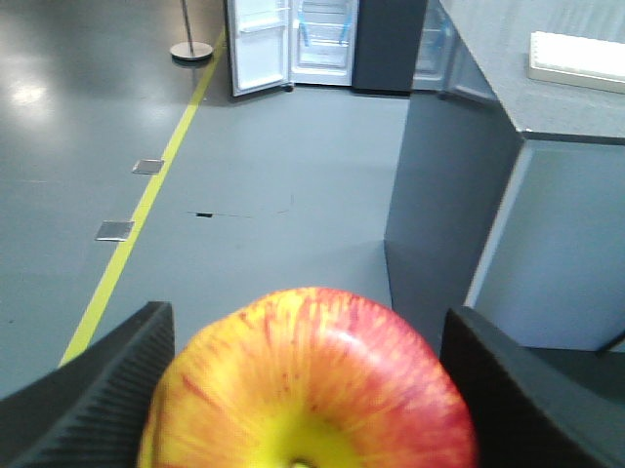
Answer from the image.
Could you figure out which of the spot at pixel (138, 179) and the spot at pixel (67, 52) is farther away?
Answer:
spot at pixel (67, 52)
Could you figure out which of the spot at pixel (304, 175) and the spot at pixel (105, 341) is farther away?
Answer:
spot at pixel (304, 175)
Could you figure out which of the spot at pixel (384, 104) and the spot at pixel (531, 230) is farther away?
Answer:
spot at pixel (384, 104)
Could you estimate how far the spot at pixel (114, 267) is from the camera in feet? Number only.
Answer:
5.7
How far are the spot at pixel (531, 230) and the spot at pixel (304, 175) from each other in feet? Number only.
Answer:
4.4
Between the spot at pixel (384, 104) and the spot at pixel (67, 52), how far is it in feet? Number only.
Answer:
7.1
